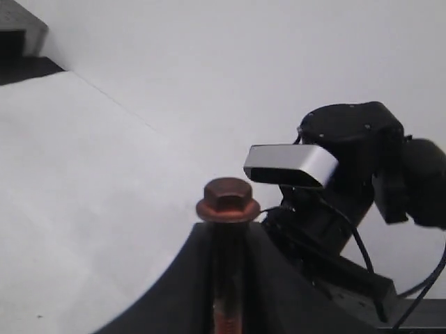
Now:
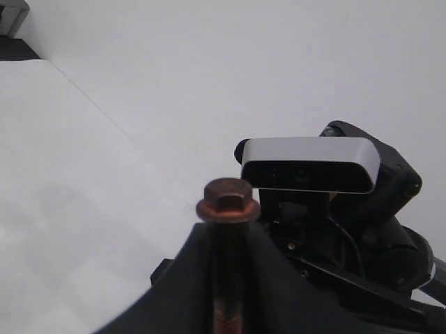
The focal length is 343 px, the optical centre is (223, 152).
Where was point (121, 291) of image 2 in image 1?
hidden
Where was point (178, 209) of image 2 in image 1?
hidden
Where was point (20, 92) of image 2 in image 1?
[51, 104]
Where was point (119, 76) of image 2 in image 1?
[135, 73]
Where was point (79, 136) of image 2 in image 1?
[109, 135]
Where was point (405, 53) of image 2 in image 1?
out of view
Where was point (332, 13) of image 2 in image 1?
out of view
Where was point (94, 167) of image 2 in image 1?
[126, 160]
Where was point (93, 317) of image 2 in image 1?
hidden
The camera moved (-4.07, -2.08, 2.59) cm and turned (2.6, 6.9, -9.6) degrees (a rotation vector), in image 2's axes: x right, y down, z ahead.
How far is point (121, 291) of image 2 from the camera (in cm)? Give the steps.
Match in image 1: hidden, so can't triangulate
Depth ≈ 50.3 cm
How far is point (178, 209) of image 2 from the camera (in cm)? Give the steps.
Match in image 1: hidden, so can't triangulate
Depth ≈ 73.3 cm
